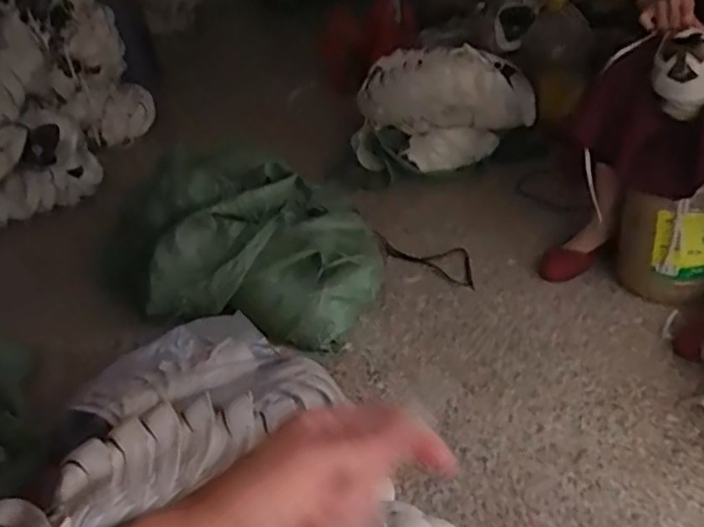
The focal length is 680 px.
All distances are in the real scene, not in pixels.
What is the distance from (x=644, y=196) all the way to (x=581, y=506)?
0.566m

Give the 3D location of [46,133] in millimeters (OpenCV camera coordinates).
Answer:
(-603, -258, 1340)

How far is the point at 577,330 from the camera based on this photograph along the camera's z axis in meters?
1.251

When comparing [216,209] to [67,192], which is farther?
[67,192]

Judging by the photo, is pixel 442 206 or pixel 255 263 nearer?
pixel 255 263

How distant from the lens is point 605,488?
0.953 metres

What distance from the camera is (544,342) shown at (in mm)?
1223

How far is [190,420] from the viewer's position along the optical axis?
2.443 feet

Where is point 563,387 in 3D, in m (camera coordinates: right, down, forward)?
(0.348, 0.204, 1.113)

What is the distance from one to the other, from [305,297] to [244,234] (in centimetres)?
14.9

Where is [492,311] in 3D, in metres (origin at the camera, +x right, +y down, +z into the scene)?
(0.269, 0.093, 1.299)

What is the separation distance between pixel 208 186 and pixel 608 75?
2.388ft

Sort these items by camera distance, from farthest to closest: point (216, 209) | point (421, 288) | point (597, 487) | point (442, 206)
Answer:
point (442, 206) → point (421, 288) → point (216, 209) → point (597, 487)

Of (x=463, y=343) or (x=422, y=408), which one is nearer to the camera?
(x=422, y=408)

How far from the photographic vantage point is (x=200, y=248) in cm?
117.4

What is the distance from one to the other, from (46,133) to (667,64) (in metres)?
1.139

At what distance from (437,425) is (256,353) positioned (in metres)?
0.301

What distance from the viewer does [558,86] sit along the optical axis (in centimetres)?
195.7

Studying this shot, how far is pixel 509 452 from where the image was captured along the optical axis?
3.328 feet

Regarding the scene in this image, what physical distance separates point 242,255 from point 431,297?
0.397 metres

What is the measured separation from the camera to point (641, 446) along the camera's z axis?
3.320 feet

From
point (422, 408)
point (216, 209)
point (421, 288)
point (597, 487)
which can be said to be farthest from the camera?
point (421, 288)

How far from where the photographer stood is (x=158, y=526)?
31.2cm
